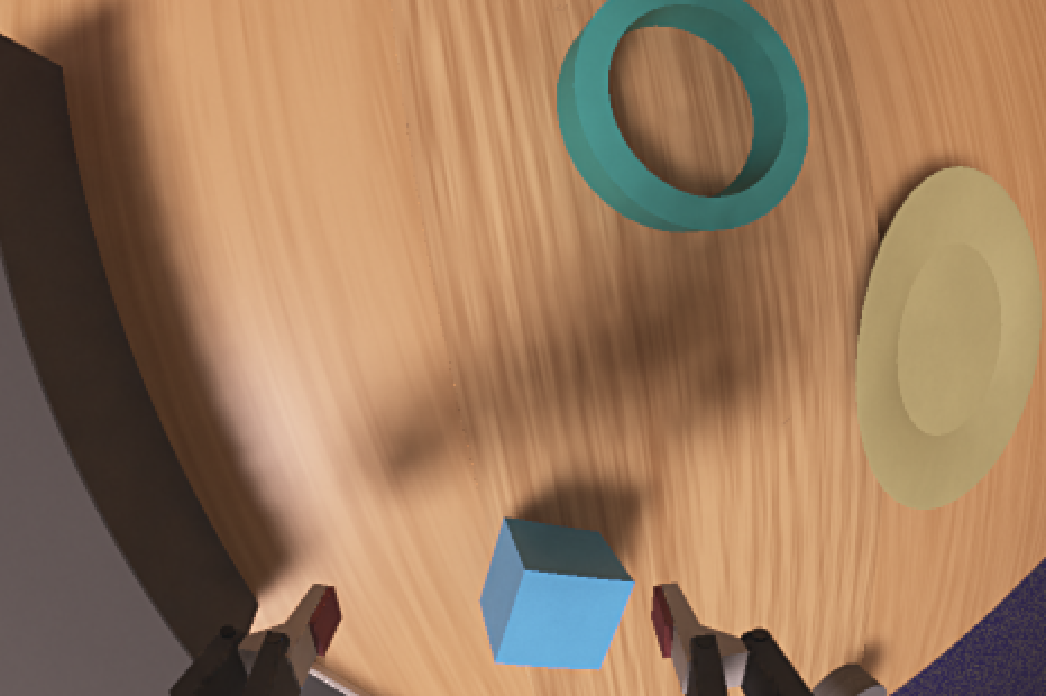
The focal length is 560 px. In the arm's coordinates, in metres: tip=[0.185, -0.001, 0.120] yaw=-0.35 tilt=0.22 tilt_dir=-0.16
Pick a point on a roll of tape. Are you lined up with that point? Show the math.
Roll of tape: pixel (750, 63)
Going straight down, the gripper lands at: (468, 520)
Error right in the image ≈ 0.119 m
Error up in the image ≈ 0.184 m
Image right, in the arm's axes = (cos(yaw), sin(yaw)) = (cos(-0.35), sin(-0.35)) = (0.939, -0.343)
Image up, in the arm's axes = (-sin(yaw), cos(yaw)) = (0.343, 0.939)
Move = error right · image right + error up · image up = 0.119 · (0.939, -0.343) + 0.184 · (0.343, 0.939) = (0.175, 0.132) m
Target = tip + move = (0.185, -0.001) + (0.175, 0.132) = (0.360, 0.131) m
Length of the move = √(0.175² + 0.132²) = 0.219 m
Lined up (within 0.02 m)? 0.219 ≥ 0.02, so no
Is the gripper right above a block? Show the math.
Block: pixel (553, 596)
Going straight down, the gripper lands at: (468, 520)
Error right in the image ≈ 0.023 m
Error up in the image ≈ -0.012 m
Image right, in the arm's axes = (cos(yaw), sin(yaw)) = (cos(-0.35), sin(-0.35)) = (0.939, -0.343)
Image up, in the arm's axes = (-sin(yaw), cos(yaw)) = (0.343, 0.939)
Move = error right · image right + error up · image up = 0.023 · (0.939, -0.343) + (-0.012) · (0.343, 0.939) = (0.017, -0.019) m
Target = tip + move = (0.185, -0.001) + (0.017, -0.019) = (0.202, -0.020) m
Length of the move = √(0.017² + (-0.019)²) = 0.025 m
Lined up (within 0.02 m)? 0.025 ≥ 0.02, so no
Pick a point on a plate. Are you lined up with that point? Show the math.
Plate: pixel (948, 337)
Going straight down, the gripper lands at: (468, 520)
Error right in the image ≈ 0.267 m
Error up in the image ≈ 0.060 m
Image right, in the arm's axes = (cos(yaw), sin(yaw)) = (cos(-0.35), sin(-0.35)) = (0.939, -0.343)
Image up, in the arm's axes = (-sin(yaw), cos(yaw)) = (0.343, 0.939)
Move = error right · image right + error up · image up = 0.267 · (0.939, -0.343) + 0.060 · (0.343, 0.939) = (0.271, -0.035) m
Target = tip + move = (0.185, -0.001) + (0.271, -0.035) = (0.456, -0.036) m
Length of the move = √(0.271² + (-0.035)²) = 0.273 m
Lined up (within 0.02 m)? 0.273 ≥ 0.02, so no
